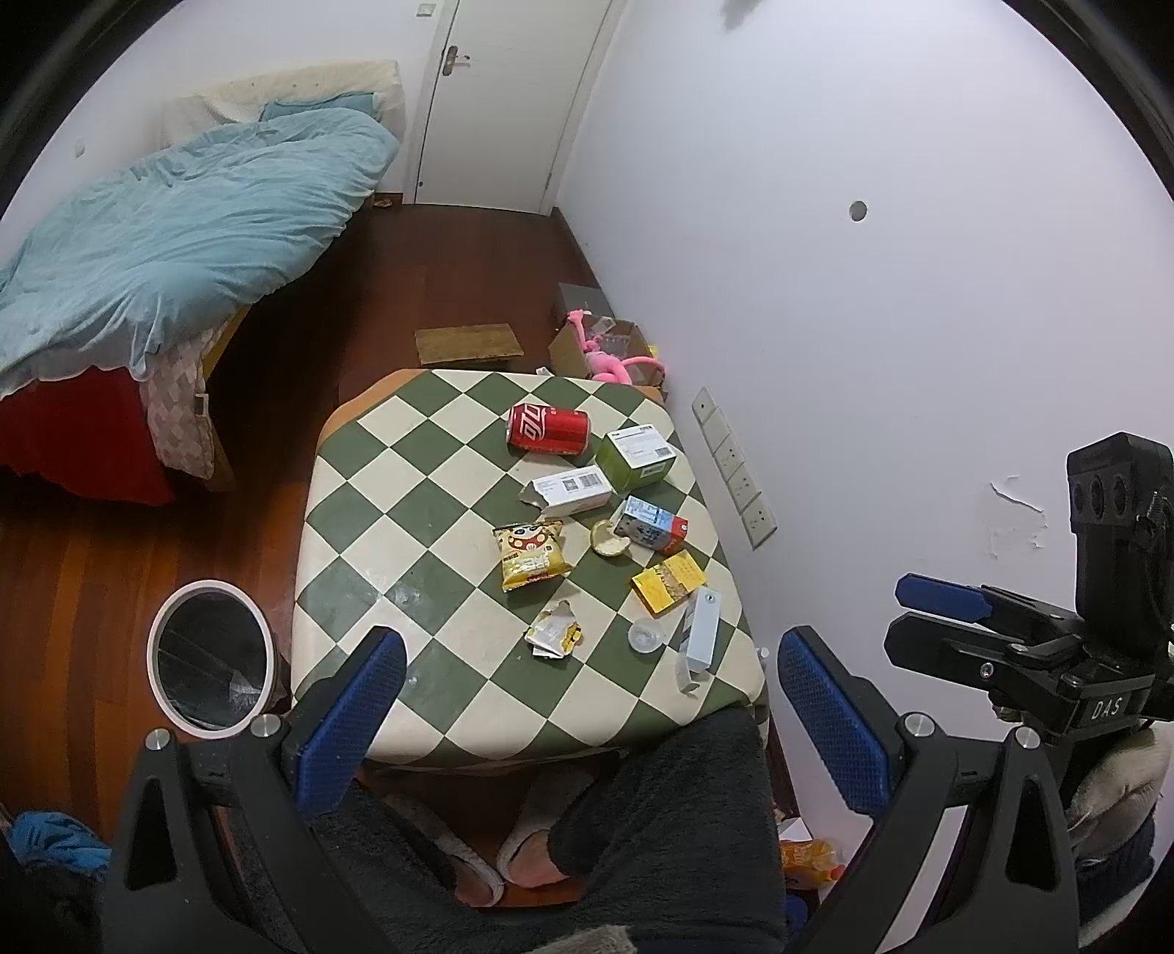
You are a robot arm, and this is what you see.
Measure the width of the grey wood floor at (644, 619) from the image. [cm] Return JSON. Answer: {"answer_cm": null}
Judging by the image, how wide do you think the yellow packet at (669, 581) is? [cm] Return JSON. Answer: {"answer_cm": 6}
Locate the crumpled wrapper with one point. Return JSON. Answer: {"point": [554, 631]}
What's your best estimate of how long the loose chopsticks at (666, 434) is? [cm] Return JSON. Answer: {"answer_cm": null}
